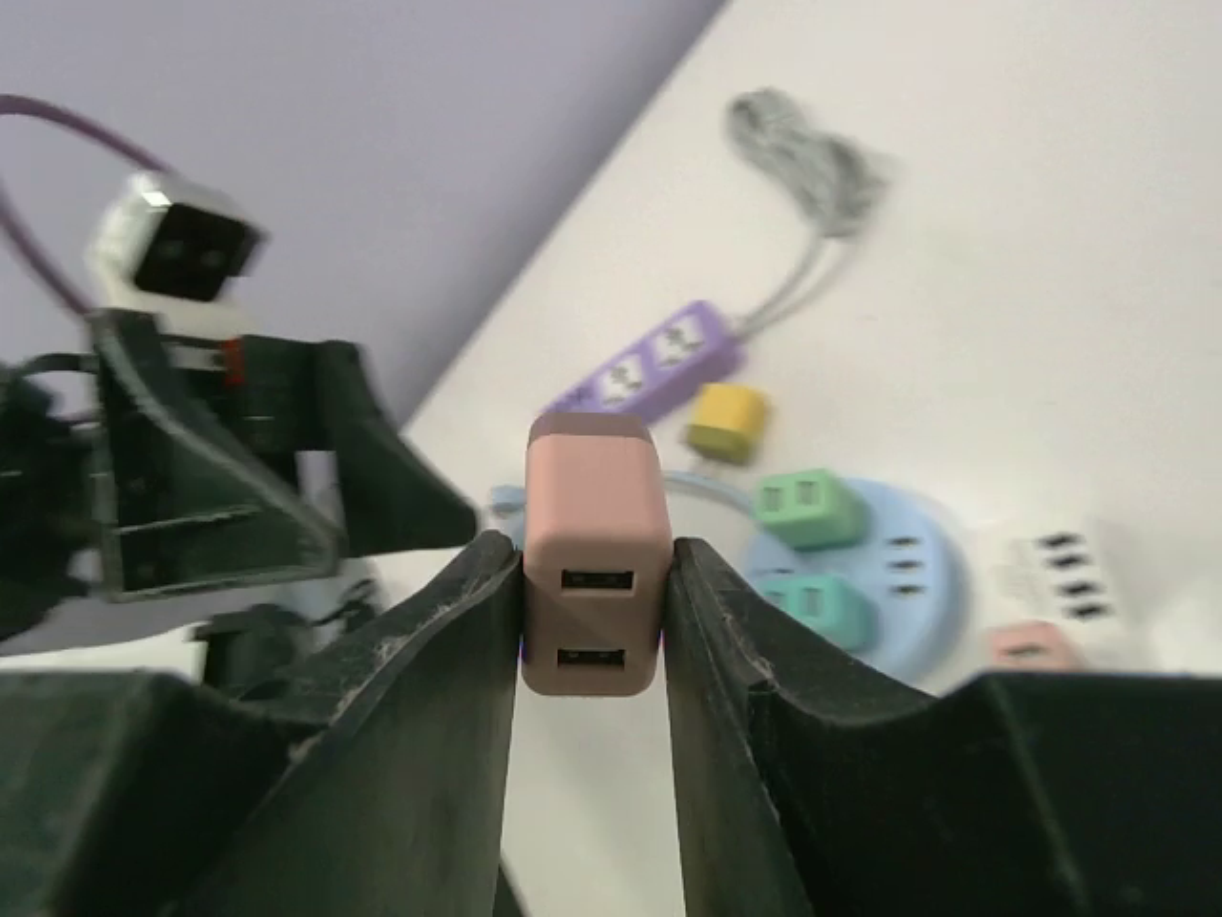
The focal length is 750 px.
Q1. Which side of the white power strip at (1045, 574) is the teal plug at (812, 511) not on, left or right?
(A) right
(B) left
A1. (A)

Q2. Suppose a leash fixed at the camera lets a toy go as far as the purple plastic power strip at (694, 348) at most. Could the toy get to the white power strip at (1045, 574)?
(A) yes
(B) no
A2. (A)

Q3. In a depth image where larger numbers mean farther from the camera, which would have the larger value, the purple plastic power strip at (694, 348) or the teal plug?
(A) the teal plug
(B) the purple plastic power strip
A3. (B)

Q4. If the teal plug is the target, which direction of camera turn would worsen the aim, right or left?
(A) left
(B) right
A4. (A)

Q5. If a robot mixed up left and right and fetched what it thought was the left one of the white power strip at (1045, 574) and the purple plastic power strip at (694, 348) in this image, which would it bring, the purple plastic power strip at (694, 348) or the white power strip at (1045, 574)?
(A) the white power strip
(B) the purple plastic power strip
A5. (A)

